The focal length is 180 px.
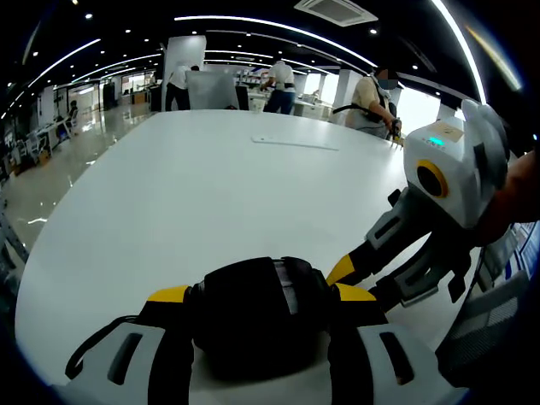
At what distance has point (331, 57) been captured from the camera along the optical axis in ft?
13.128

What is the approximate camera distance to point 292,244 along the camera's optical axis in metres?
0.218

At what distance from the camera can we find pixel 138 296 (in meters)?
0.124

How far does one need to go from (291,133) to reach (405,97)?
228.43 inches

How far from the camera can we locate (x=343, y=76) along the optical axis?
448.7 cm

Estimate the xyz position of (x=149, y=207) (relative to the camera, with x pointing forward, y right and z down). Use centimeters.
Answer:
(22.5, -17.9, 0.6)

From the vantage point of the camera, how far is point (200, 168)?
0.335 metres

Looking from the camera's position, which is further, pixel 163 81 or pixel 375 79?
pixel 163 81

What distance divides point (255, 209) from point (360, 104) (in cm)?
147.8

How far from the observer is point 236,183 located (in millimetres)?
312

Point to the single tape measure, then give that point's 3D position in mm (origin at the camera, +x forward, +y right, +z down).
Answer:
[255, 325], at (68, -7, 56)

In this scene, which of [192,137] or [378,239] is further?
[192,137]

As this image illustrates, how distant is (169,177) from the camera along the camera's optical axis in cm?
29.7

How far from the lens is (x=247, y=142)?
0.499 meters

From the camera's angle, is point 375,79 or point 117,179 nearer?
point 117,179

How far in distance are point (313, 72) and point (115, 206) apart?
7.063 m

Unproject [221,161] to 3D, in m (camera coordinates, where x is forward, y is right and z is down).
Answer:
(0.377, -0.105, -0.090)

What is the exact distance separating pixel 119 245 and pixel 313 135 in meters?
0.744
